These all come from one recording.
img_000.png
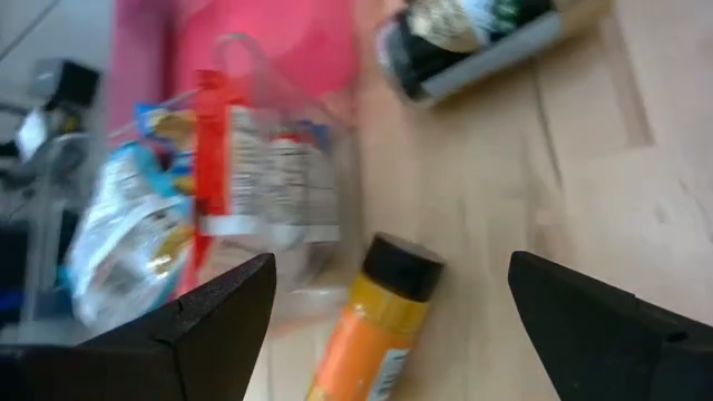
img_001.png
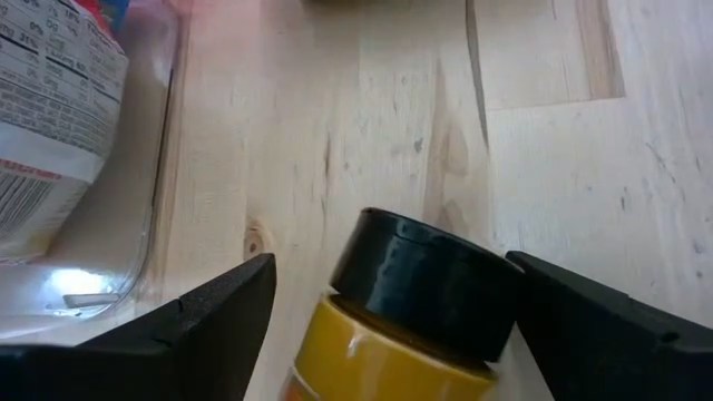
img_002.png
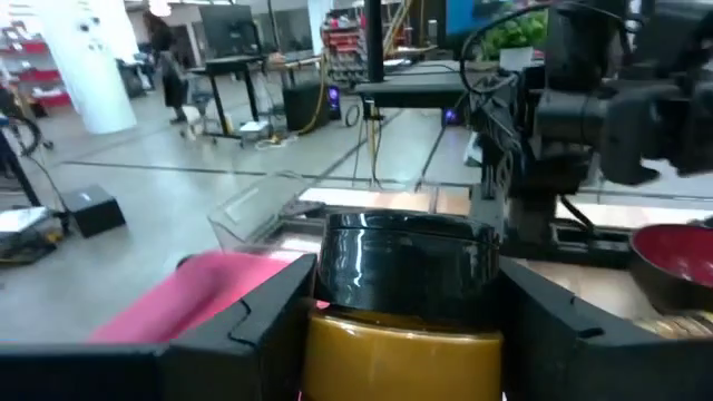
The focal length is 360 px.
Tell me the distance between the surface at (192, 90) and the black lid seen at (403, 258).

Just about 526.9 cm.

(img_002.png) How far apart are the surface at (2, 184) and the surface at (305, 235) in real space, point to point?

It's about 407.4 cm.

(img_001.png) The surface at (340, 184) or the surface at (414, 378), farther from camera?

The surface at (340, 184).

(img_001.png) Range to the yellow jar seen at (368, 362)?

Estimated at 7.7 cm.

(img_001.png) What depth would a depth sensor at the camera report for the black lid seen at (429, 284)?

Roughly 8.1 cm.

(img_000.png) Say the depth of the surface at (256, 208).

It's 16.7 cm away.

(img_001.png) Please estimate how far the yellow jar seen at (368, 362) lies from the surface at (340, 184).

They're about 7.0 cm apart.

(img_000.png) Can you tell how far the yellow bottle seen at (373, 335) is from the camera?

Depth: 19.3 cm.

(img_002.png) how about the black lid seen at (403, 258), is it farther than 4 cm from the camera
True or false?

true

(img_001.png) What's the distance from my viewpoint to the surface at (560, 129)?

12.1 cm, roughly.

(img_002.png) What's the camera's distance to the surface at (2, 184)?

Somewhere near 318.8 cm.

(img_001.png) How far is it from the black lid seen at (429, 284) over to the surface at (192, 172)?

Around 11.3 cm, point to point.

